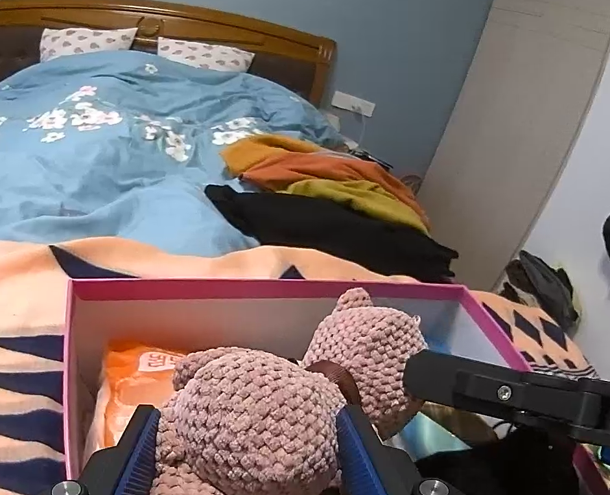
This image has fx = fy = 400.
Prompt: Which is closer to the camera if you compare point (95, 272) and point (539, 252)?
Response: Point (95, 272)

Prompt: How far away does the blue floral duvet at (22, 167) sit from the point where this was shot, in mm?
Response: Around 580 mm

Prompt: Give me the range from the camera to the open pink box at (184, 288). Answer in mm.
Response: Around 206 mm

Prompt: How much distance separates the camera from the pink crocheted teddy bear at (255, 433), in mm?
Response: Around 91 mm

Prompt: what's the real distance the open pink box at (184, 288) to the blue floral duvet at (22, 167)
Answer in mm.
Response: Around 600 mm

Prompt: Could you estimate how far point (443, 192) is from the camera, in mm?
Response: Around 2245 mm

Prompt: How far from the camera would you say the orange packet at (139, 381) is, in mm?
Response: Around 176 mm

